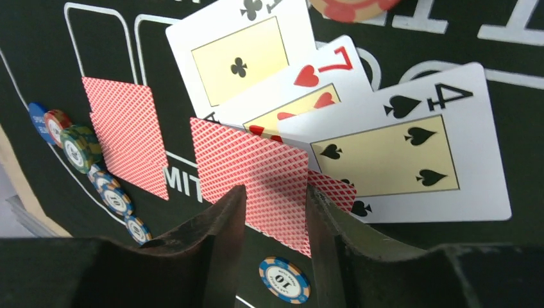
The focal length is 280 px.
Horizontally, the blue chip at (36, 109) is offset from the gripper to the left.
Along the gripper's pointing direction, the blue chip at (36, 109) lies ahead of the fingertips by 6.1 in.
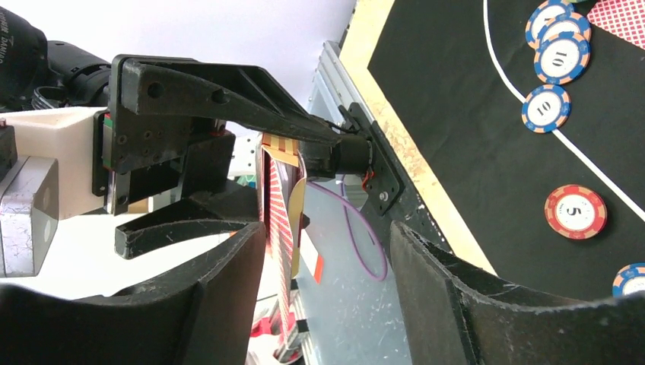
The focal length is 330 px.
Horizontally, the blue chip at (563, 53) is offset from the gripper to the right.
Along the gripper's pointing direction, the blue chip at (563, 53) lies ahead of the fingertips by 6.7 in.
